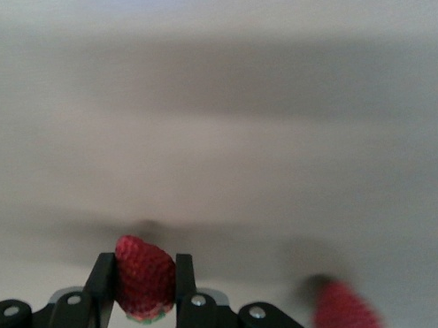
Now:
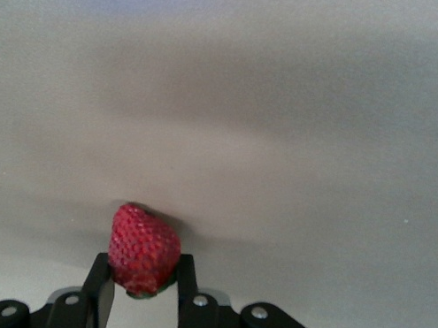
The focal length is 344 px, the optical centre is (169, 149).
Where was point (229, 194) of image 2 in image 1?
[411, 265]
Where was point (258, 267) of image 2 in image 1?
[433, 324]
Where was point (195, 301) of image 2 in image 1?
on the gripper
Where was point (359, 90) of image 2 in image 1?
out of view
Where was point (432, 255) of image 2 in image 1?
out of view
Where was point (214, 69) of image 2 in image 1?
[409, 169]
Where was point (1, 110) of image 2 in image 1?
[211, 215]
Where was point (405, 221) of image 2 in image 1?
out of view
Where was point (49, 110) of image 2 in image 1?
[256, 212]
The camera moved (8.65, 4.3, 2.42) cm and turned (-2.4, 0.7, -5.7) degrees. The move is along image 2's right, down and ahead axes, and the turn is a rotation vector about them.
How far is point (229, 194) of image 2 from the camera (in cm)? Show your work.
Match in image 1: (411, 265)
Lens distortion: small
Without the rotation = (411, 265) rotated by (2.4, -0.7, 5.7) degrees = (390, 271)
Parallax in x = 390 − 229 = 161 px
Pixels from centre = 390 − 169 = 221 px
Depth = (focal length × move right − pixels from centre × move ahead) / parallax = (344 × 8.65 − 221 × 2.42) / 161 = (2975.6 − 534.82) / 161 = 2440.78 / 161 = 15.2 cm
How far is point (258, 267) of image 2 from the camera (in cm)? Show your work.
Match in image 1: (433, 324)
Lens distortion: small
Without the rotation = (433, 324) rotated by (2.4, -0.7, 5.7) degrees = (404, 329)
Parallax in x = 404 − 258 = 146 px
Pixels from centre = 404 − 169 = 235 px
Depth = (focal length × move right − pixels from centre × move ahead) / parallax = (344 × 8.65 − 235 × 2.42) / 146 = (2975.6 − 568.7) / 146 = 2406.9 / 146 = 16.5 cm
